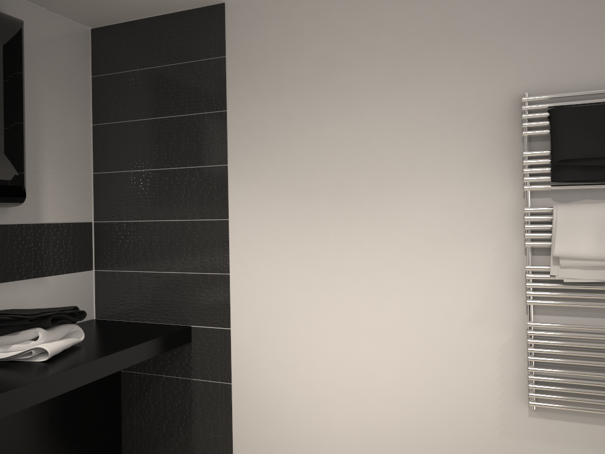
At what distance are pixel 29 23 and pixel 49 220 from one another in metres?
1.01

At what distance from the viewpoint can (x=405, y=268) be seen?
2.35 m

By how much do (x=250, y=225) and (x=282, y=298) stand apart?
0.40 meters

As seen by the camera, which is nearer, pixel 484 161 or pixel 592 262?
pixel 592 262

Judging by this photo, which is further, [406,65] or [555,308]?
[406,65]

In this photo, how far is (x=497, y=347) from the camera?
220cm

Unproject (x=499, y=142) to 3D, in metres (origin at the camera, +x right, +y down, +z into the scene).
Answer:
(0.83, -0.28, 2.20)

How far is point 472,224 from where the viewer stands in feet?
7.36

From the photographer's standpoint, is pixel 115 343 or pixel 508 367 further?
pixel 115 343

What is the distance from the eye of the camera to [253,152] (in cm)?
264

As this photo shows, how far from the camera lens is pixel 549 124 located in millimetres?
2093

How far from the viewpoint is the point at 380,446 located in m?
2.39

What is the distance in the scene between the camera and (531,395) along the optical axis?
2114mm

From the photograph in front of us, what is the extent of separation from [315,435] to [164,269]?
1157 millimetres

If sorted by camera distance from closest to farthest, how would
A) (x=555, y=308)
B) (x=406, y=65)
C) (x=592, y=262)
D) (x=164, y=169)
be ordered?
(x=592, y=262) < (x=555, y=308) < (x=406, y=65) < (x=164, y=169)

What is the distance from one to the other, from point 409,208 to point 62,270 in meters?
1.86

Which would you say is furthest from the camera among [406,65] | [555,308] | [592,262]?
[406,65]

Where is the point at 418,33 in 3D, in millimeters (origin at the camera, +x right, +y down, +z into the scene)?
(515, -783, 2333)

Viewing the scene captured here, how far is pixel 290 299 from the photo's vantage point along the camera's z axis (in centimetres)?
256

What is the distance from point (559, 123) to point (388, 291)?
0.99 m

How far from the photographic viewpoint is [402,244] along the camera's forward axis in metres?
2.35

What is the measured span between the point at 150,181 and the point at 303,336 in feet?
3.89

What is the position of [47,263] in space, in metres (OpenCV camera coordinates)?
(-1.33, 0.28, 2.72)
